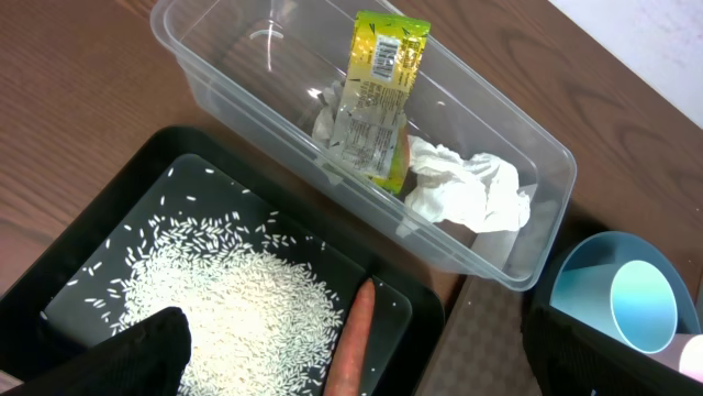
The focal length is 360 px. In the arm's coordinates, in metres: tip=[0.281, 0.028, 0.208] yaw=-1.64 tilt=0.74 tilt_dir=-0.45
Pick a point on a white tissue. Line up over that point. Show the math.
White tissue: at (465, 194)
Spot straight below the gripper: (268, 291)
Gap right in the image ≈ 0.155 m
Gap up in the image ≈ 0.083 m
Image right, in the arm's axes = (cos(yaw), sin(yaw)) = (cos(-1.64), sin(-1.64)) = (-0.069, -0.998)
Image up, in the arm's axes = (-sin(yaw), cos(yaw)) = (0.998, -0.069)
Move = gap right * image right + gap up * image up = 0.155 * (-0.069, -0.998) + 0.083 * (0.998, -0.069) = (0.072, -0.160) m
New position = tip + move = (0.281, 0.028) + (0.072, -0.160) = (0.353, -0.132) m
Length of the move = sqrt(0.072^2 + (-0.160)^2) = 0.175 m
Lined up to begin with (within 0.02 m)? 0.175 >= 0.02, so no
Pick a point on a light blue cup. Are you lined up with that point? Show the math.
Light blue cup: at (606, 290)
Spot straight below the gripper: (268, 291)
Gap right in the image ≈ 0.270 m
Gap up in the image ≈ 0.004 m
Image right, in the arm's axes = (cos(yaw), sin(yaw)) = (cos(-1.64), sin(-1.64)) = (-0.069, -0.998)
Image up, in the arm's axes = (-sin(yaw), cos(yaw)) = (0.998, -0.069)
Move = gap right * image right + gap up * image up = 0.270 * (-0.069, -0.998) + 0.004 * (0.998, -0.069) = (-0.015, -0.270) m
New position = tip + move = (0.281, 0.028) + (-0.015, -0.270) = (0.266, -0.242) m
Length of the move = sqrt((-0.015)^2 + (-0.270)^2) = 0.270 m
Lined up (within 0.02 m)? 0.270 >= 0.02, so no
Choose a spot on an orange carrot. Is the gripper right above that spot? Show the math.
Orange carrot: at (343, 370)
Spot straight below the gripper: (268, 291)
Gap right in the image ≈ 0.060 m
Gap up in the image ≈ -0.059 m
Image right, in the arm's axes = (cos(yaw), sin(yaw)) = (cos(-1.64), sin(-1.64)) = (-0.069, -0.998)
Image up, in the arm's axes = (-sin(yaw), cos(yaw)) = (0.998, -0.069)
Move = gap right * image right + gap up * image up = 0.060 * (-0.069, -0.998) + (-0.059) * (0.998, -0.069) = (-0.063, -0.056) m
New position = tip + move = (0.281, 0.028) + (-0.063, -0.056) = (0.218, -0.028) m
Length of the move = sqrt((-0.063)^2 + (-0.056)^2) = 0.084 m
Lined up (within 0.02 m)? 0.084 >= 0.02, so no
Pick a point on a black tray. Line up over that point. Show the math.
Black tray: at (49, 340)
Spot straight below the gripper: (268, 291)
Gap right in the image ≈ -0.146 m
Gap up in the image ≈ -0.034 m
Image right, in the arm's axes = (cos(yaw), sin(yaw)) = (cos(-1.64), sin(-1.64)) = (-0.069, -0.998)
Image up, in the arm's axes = (-sin(yaw), cos(yaw)) = (0.998, -0.069)
Move = gap right * image right + gap up * image up = -0.146 * (-0.069, -0.998) + (-0.034) * (0.998, -0.069) = (-0.024, 0.148) m
New position = tip + move = (0.281, 0.028) + (-0.024, 0.148) = (0.257, 0.176) m
Length of the move = sqrt((-0.024)^2 + 0.148^2) = 0.150 m
Lined up to begin with (within 0.02 m)? 0.150 >= 0.02, so no
